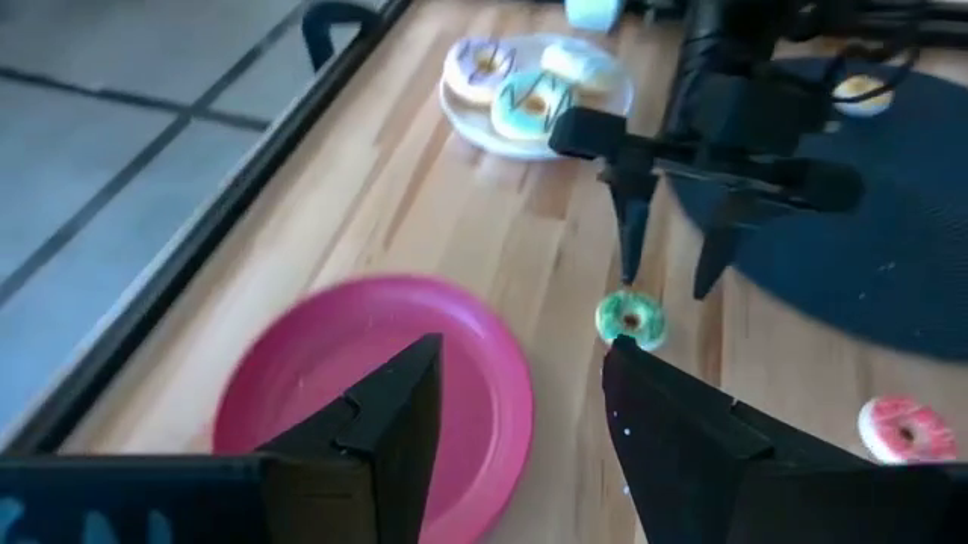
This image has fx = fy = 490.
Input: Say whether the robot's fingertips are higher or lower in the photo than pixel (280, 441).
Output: Higher.
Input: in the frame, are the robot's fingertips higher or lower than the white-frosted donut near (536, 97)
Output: Lower.
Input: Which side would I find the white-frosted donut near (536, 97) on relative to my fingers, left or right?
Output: Right.
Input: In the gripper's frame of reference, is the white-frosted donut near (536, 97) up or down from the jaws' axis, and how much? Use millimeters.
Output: 57 mm up.
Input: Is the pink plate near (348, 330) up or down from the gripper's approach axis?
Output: Down.
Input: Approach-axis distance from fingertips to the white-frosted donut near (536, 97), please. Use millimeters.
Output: 405 mm.
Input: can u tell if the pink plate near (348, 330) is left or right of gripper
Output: Left.
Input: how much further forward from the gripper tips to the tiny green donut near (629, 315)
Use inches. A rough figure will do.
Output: 9 in.
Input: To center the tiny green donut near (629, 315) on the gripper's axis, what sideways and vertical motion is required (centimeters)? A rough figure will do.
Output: 9 cm to the right, 9 cm down.
